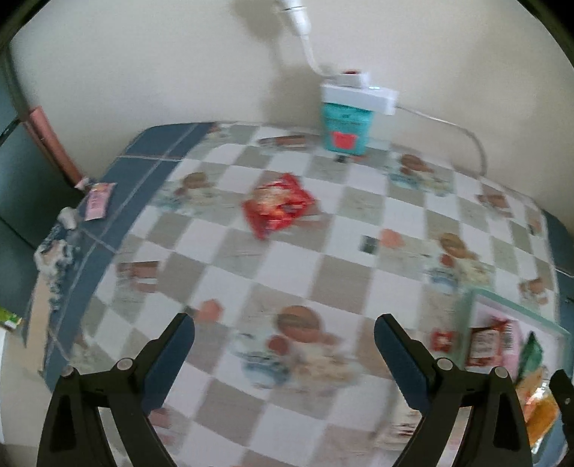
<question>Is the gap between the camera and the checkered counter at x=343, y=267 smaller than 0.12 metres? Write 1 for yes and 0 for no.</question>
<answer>0</answer>
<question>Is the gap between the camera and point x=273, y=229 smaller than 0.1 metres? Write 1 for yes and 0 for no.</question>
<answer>0</answer>
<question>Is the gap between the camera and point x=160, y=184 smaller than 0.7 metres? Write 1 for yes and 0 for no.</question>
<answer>1</answer>
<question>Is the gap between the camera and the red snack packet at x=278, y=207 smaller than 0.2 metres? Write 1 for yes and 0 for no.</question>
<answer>0</answer>
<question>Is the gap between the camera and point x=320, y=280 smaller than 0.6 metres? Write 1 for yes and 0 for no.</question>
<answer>1</answer>
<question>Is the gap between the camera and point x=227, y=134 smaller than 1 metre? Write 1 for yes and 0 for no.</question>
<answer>1</answer>
